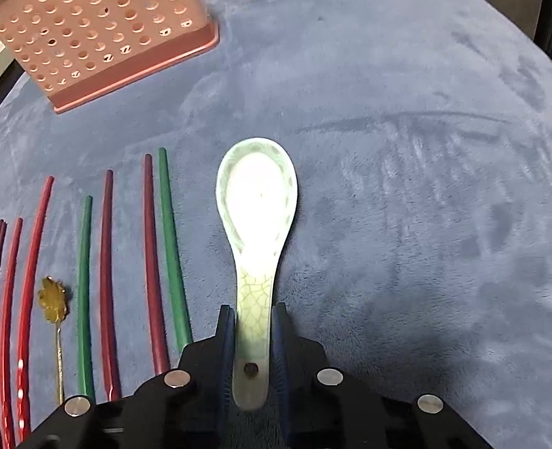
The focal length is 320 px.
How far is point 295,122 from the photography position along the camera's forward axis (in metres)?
0.188

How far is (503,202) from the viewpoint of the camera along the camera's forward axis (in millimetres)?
138

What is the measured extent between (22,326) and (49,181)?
0.119 meters

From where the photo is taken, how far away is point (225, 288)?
14.7cm

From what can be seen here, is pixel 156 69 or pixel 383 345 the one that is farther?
pixel 156 69

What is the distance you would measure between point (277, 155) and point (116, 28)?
0.192m

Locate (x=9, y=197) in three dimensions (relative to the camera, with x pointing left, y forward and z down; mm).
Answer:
(244, 226, -28)

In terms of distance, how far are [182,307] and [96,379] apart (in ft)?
0.210

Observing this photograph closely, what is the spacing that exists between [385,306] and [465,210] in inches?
2.51

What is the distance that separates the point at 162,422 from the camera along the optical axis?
0.193ft

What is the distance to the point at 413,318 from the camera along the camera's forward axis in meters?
0.124

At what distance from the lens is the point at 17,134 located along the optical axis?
11.17 inches

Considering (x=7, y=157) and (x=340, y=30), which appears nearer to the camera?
(x=340, y=30)

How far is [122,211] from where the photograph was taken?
18.3 centimetres

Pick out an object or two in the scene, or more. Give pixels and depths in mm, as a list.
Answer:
- white ceramic spoon [257,208]: 152 mm
- pink perforated utensil holder [104,23]: 204 mm

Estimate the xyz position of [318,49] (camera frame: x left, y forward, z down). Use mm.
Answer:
(-34, 223, -133)

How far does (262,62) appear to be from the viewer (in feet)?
0.745

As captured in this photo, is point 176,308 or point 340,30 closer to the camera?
point 176,308
